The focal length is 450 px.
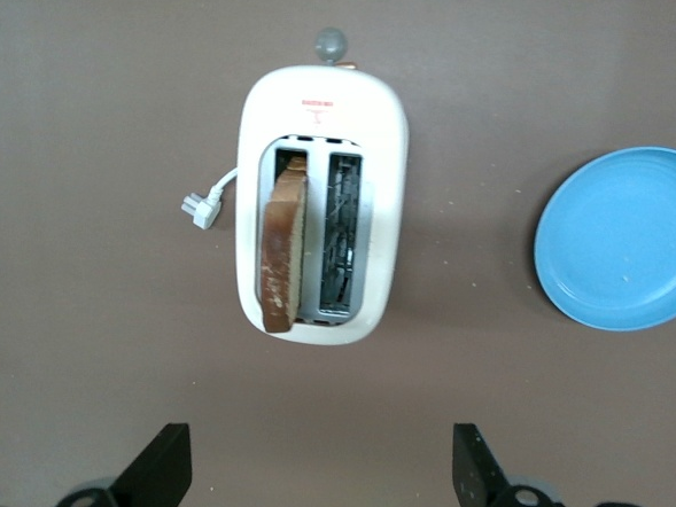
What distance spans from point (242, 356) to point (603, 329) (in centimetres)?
43.1

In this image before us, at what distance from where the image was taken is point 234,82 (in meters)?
0.485

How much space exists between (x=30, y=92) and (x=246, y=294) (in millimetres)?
378

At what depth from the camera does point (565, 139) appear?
1.507 ft

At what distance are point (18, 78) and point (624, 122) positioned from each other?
0.662 meters

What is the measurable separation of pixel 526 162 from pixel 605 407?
1.051 feet

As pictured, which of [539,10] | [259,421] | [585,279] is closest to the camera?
[539,10]

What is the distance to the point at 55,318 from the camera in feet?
1.941

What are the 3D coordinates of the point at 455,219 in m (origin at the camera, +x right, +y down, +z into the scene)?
(0.131, -0.038, 0.495)

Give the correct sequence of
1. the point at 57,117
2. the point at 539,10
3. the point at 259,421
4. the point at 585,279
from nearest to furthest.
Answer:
the point at 539,10, the point at 585,279, the point at 57,117, the point at 259,421

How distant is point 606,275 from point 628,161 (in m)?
0.126

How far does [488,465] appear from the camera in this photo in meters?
0.117

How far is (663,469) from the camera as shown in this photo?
0.540 m

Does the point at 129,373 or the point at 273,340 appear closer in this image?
the point at 273,340

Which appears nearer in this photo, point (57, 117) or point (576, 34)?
point (576, 34)

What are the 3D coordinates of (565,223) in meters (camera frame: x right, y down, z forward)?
(0.246, -0.033, 0.473)

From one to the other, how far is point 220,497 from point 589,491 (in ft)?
1.663

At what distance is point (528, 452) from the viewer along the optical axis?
1.828ft

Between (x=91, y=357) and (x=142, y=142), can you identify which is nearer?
(x=142, y=142)

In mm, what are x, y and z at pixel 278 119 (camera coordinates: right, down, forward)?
(-44, -98, 330)

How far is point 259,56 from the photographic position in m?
0.476

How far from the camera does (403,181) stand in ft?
1.132

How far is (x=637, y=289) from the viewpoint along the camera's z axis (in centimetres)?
48.2
